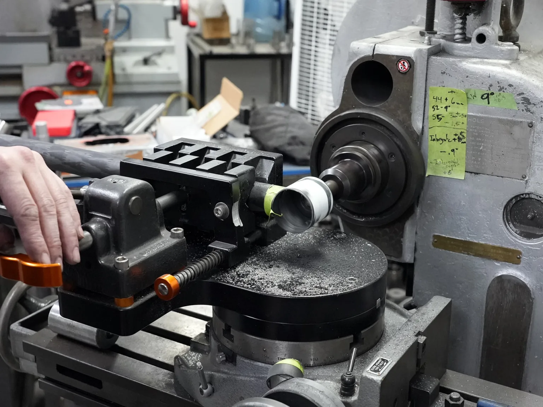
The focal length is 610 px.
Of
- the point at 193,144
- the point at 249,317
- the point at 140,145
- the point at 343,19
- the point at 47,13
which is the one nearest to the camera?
the point at 249,317

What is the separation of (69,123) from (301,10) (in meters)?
0.93

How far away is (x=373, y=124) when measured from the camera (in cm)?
118

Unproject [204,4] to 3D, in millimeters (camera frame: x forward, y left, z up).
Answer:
(3344, 366, 1089)

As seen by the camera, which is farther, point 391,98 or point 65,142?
point 65,142

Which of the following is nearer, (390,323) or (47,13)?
(390,323)

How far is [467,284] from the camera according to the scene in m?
1.17

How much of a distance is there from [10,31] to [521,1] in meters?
2.05

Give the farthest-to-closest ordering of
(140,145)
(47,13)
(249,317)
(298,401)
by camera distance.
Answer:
(47,13)
(140,145)
(249,317)
(298,401)

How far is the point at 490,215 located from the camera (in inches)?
43.7

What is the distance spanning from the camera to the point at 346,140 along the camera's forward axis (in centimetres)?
122

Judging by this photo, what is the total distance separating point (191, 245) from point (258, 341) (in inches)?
7.8

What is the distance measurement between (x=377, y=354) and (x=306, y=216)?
9.7 inches

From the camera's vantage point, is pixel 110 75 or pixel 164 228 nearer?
pixel 164 228

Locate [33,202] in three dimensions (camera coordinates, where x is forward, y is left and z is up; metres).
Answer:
(0.75, 0.29, 0.00)

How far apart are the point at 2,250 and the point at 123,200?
0.18m

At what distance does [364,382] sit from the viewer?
76 cm

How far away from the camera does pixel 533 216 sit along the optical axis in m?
1.07

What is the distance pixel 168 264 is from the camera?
0.86 m

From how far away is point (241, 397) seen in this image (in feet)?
2.91

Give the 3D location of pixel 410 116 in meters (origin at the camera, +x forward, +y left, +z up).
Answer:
(1.15, -0.26, 0.16)

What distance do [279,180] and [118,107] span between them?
172 centimetres

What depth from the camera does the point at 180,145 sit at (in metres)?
1.05
